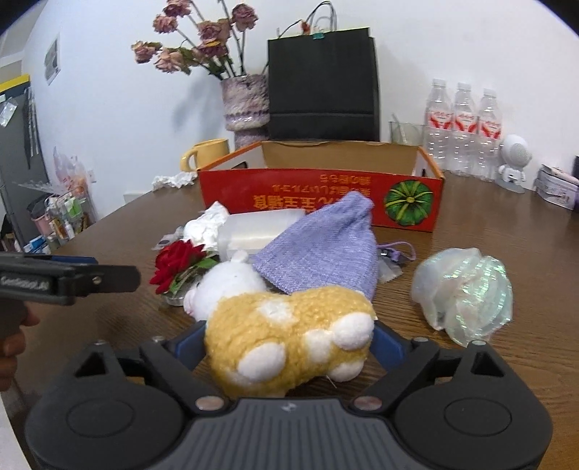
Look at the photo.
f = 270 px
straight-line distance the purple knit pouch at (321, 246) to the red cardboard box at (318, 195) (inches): 4.5
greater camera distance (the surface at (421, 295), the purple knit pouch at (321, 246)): purple knit pouch at (321, 246)
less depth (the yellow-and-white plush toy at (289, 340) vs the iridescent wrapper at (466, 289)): yellow-and-white plush toy
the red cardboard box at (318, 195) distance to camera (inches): 12.6
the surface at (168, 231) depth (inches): 14.4
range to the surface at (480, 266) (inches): 5.8
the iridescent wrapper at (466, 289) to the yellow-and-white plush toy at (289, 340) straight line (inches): 4.7
